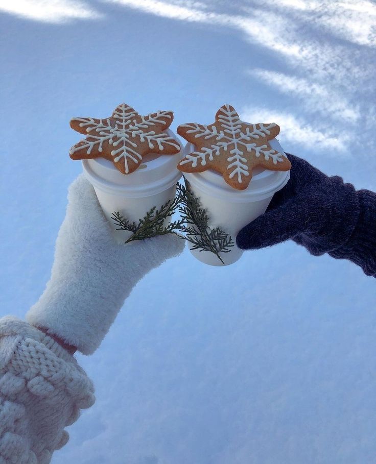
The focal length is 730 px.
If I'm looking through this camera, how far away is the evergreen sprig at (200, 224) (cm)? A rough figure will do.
Estimated at 67 cm.
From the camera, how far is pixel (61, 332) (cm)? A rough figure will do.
Somewhere near 61 cm.
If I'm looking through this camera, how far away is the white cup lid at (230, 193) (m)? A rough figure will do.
About 0.62 m.
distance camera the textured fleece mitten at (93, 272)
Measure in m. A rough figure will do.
Approximately 0.64 m.
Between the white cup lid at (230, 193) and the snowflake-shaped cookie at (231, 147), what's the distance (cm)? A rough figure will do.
4 cm
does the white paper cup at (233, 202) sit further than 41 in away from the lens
No
